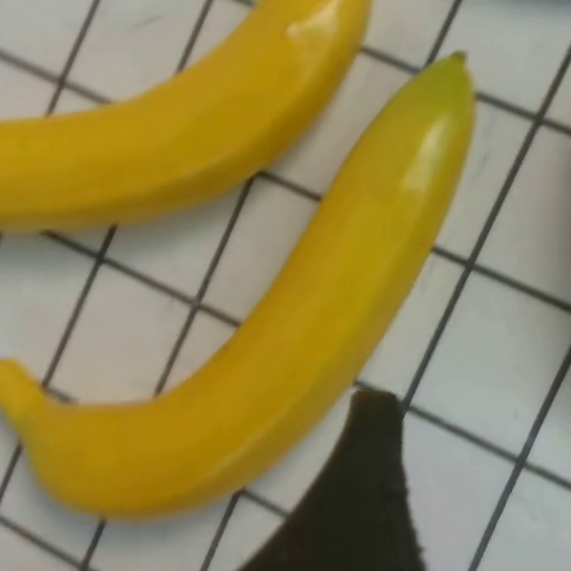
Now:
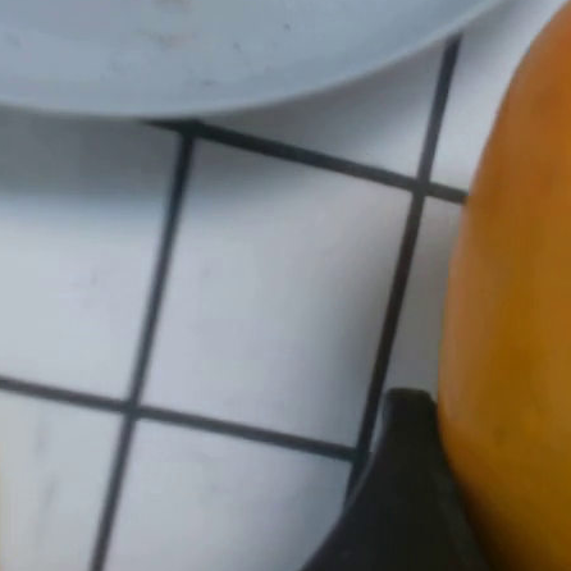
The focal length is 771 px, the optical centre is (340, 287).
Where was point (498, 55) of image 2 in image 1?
out of view
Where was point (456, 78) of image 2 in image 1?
out of view
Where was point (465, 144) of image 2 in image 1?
out of view
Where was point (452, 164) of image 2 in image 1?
out of view
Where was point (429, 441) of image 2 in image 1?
on the gripper
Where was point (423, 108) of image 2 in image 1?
out of view
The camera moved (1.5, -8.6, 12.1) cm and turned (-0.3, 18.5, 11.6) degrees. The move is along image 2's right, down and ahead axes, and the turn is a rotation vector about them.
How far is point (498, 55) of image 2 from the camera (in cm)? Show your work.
In image 1: out of view, so can't triangulate
Estimated depth ≈ 17.9 cm
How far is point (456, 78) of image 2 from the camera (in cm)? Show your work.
In image 1: out of view, so can't triangulate
Estimated depth ≈ 17.8 cm
